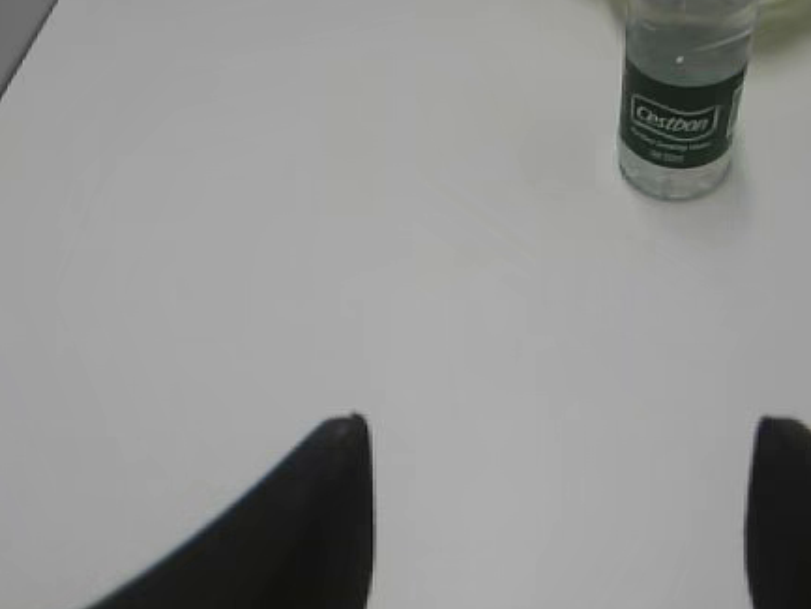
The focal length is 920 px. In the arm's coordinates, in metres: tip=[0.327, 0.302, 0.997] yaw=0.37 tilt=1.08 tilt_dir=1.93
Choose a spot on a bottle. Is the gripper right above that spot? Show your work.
Bottle: at (692, 12)
Going straight down, the gripper lands: below the picture
Offset right in the picture ~ 0.064 m
Offset up in the picture ~ 0.280 m
Picture right, in the arm's axes = (cos(yaw), sin(yaw)) = (cos(0.37), sin(0.37)) = (0.932, 0.362)
Picture up, in the arm's axes = (-sin(yaw), cos(yaw)) = (-0.362, 0.932)
Move = offset right * picture right + offset up * picture up = 0.064 * (0.932, 0.362) + 0.280 * (-0.362, 0.932) = (-0.042, 0.284) m
Target = tip + move = (0.327, 0.302) + (-0.042, 0.284) = (0.285, 0.586) m
Length of the move = sqrt((-0.042)**2 + 0.284**2) = 0.287 m
Lined up (within 0.02 m)? 0.287 >= 0.02, so no
